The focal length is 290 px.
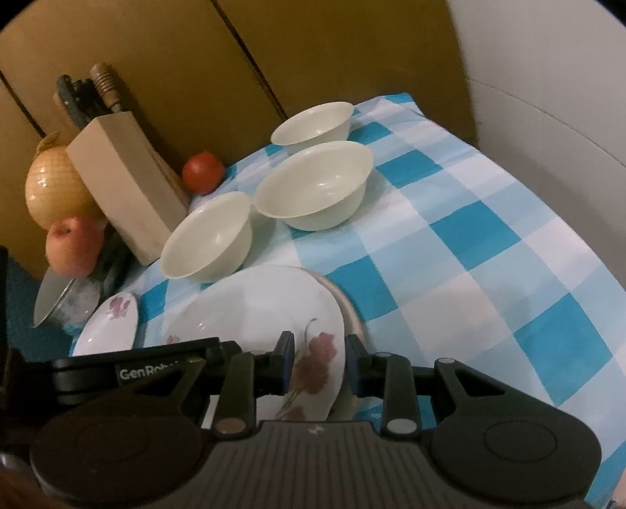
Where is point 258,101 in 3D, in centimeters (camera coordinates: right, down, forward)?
(-8.8, -27.2, 40.4)

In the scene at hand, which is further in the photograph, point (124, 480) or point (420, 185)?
point (420, 185)

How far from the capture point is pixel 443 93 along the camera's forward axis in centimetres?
43.9

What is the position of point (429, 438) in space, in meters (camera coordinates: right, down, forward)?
(0.025, 0.036, 0.052)

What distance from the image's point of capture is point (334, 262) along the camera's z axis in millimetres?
236

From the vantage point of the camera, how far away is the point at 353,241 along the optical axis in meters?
0.241

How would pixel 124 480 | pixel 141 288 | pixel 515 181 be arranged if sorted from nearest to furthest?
1. pixel 124 480
2. pixel 515 181
3. pixel 141 288

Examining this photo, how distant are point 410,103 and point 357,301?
0.368 meters

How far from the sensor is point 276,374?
97 mm

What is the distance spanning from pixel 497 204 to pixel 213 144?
0.426m

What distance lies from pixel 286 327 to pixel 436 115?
51.0cm

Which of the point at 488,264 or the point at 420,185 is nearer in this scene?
the point at 488,264

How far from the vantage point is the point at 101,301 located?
0.351 m

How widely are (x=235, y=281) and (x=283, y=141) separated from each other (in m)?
0.228

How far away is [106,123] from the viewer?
267 mm

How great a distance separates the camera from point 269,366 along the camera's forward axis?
0.330ft

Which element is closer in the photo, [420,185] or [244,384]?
[244,384]

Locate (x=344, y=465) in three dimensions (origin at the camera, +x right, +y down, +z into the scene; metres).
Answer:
(0.006, 0.035, 0.045)

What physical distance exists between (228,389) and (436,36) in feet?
1.903

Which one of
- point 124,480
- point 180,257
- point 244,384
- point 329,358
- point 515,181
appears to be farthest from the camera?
point 180,257

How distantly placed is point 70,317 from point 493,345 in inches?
19.25

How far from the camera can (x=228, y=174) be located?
0.444 meters

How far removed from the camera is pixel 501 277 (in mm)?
167
